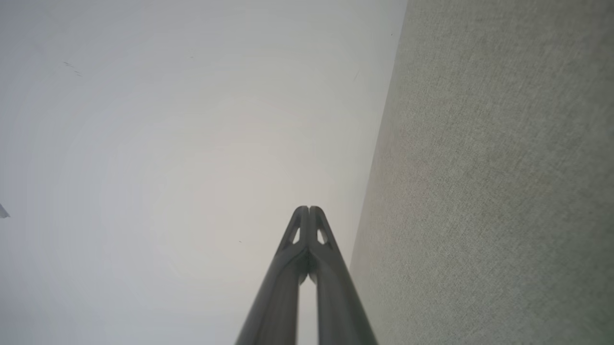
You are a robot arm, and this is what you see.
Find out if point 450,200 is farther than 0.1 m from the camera Yes.
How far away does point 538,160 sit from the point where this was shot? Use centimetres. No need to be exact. Around 12 cm.
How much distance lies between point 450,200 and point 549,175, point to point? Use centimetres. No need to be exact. Around 8 cm.
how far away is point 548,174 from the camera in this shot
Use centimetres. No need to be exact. Around 12 cm.
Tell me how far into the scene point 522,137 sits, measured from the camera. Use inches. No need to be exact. Around 5 in.
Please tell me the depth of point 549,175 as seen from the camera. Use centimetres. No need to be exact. Around 12 cm.
